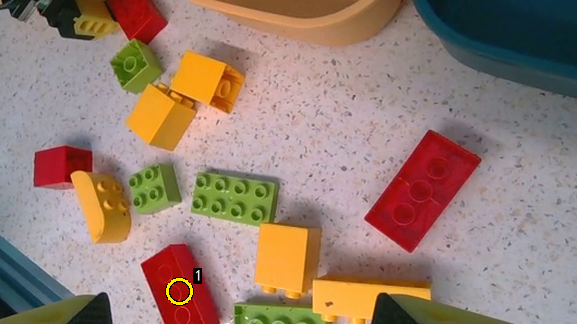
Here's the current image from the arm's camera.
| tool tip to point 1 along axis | 158 mm. |
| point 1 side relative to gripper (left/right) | Left. |
